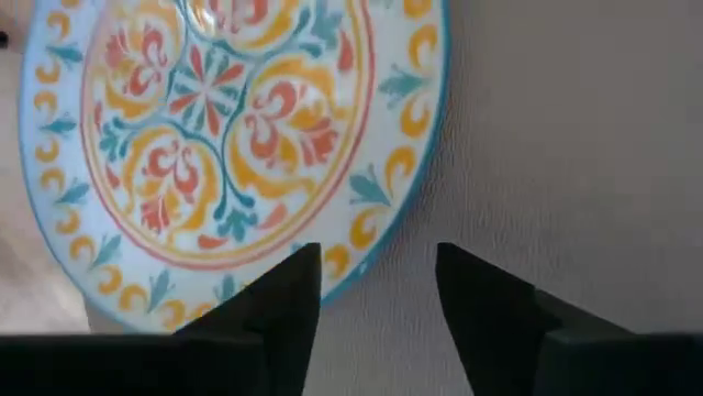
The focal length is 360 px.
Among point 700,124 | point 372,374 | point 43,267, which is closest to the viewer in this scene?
point 700,124

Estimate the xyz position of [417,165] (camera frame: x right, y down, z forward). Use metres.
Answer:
(0.022, -0.011, 0.120)

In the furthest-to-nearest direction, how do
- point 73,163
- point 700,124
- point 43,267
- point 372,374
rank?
1. point 43,267
2. point 73,163
3. point 372,374
4. point 700,124

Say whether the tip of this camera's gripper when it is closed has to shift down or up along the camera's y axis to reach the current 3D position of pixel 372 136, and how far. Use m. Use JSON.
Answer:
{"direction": "up", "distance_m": 0.040}

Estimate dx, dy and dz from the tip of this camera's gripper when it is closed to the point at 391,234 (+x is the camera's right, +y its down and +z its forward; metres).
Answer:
(0.004, -0.006, 0.016)

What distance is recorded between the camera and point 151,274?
16.1 cm

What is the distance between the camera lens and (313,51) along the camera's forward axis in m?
0.133

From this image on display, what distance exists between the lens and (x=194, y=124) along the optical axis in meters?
0.151

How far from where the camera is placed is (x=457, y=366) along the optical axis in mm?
120

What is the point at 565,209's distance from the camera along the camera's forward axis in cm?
11.0

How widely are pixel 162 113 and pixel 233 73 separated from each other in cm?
4.0

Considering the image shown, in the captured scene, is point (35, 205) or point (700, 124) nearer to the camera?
point (700, 124)

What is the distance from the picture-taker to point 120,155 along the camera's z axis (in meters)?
0.165

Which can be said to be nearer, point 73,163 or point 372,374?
point 372,374

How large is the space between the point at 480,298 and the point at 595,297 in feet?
0.180

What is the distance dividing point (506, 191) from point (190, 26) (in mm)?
147

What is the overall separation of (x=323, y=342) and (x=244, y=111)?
96 millimetres

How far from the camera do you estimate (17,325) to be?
0.671 ft

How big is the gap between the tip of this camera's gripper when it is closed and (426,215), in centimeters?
2.6

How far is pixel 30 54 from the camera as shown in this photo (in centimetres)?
18.0

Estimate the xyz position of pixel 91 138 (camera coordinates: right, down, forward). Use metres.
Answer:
(-0.126, -0.029, 0.171)

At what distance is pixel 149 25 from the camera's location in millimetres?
163

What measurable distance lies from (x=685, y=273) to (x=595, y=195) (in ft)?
0.101

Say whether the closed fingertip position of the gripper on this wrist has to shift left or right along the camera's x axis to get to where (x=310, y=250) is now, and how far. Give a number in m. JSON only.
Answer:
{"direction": "left", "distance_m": 0.021}

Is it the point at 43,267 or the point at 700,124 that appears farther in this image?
the point at 43,267

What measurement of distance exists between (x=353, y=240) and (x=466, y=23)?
0.085 m

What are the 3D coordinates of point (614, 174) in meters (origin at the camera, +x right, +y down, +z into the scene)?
(0.080, -0.007, 0.106)
